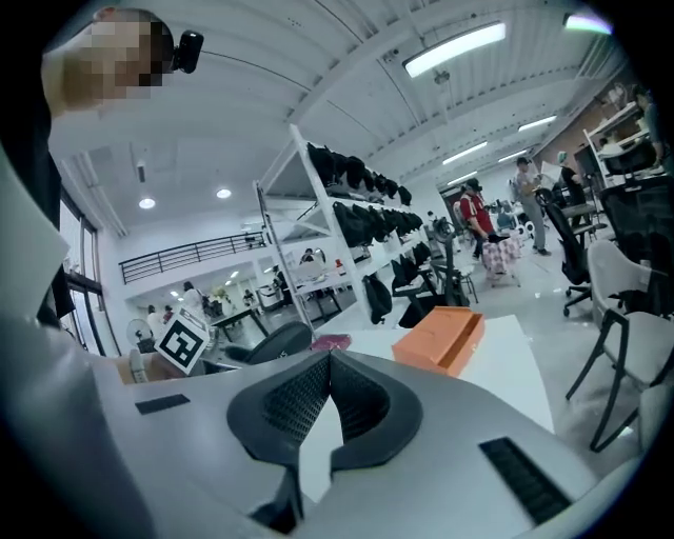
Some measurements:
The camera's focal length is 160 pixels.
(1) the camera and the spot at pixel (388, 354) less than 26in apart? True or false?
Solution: True
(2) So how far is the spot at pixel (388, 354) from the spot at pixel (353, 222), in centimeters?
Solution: 60.2cm
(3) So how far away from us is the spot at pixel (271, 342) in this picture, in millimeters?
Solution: 250mm
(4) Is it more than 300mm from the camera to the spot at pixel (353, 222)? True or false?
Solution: True
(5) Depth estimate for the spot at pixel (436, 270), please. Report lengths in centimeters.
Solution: 184.4cm
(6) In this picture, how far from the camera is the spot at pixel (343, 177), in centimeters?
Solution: 105.1cm
